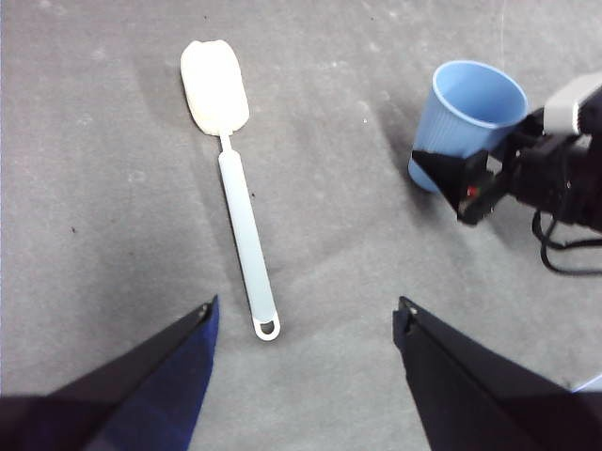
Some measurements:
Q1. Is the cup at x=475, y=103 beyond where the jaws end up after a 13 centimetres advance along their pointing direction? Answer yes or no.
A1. Yes

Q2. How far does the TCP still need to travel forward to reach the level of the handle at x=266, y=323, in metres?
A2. I'd say 0.170 metres.

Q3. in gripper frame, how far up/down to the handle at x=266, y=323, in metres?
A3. Move 0.116 metres down.

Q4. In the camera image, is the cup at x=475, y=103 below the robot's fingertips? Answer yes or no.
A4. No.

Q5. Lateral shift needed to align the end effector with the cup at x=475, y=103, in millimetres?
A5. Just about 161 millimetres right.

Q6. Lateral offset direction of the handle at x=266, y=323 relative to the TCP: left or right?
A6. Going by the photo, left.

